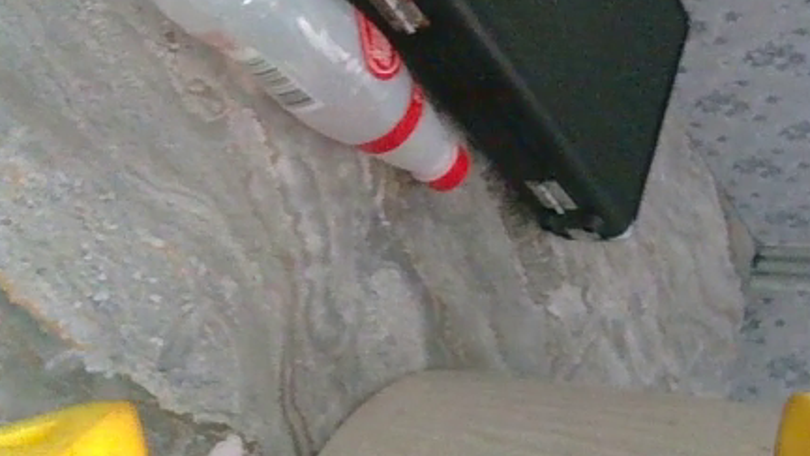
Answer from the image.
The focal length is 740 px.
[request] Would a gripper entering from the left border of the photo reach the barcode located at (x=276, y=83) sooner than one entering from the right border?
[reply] yes
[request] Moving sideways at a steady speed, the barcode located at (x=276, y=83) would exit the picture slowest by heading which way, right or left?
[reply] right
